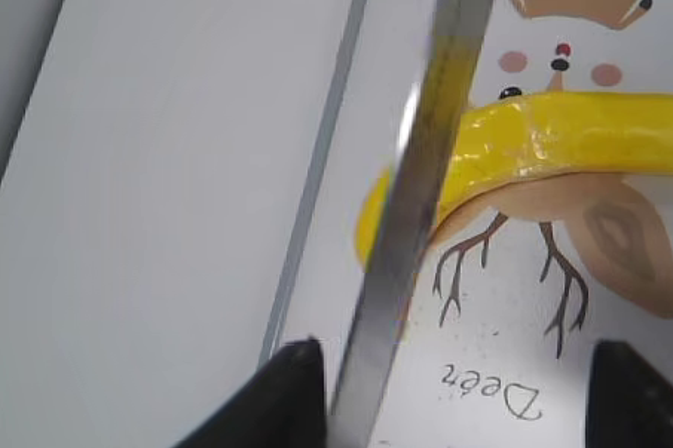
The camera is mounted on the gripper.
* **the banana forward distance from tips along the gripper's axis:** 0.186 meters
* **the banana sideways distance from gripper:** Right 0.032 meters
